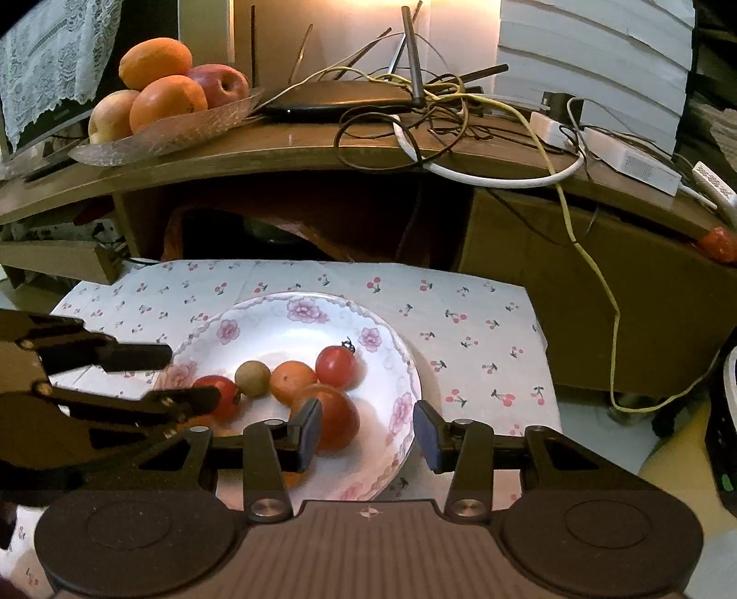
Measuring distance in pixels from the image's bottom edge, which of the black router or the red tomato located at x=336, y=367 is closer?
The red tomato.
A time-of-flight sensor at the camera times light round trips. Which gives the shorter round trip: the red tomato located at x=336, y=367 or the black router?
The red tomato.
Cropping away the lower part of the picture bit by bit, which of the black router or the red tomato located at x=336, y=367 is the last to remain?
The black router.
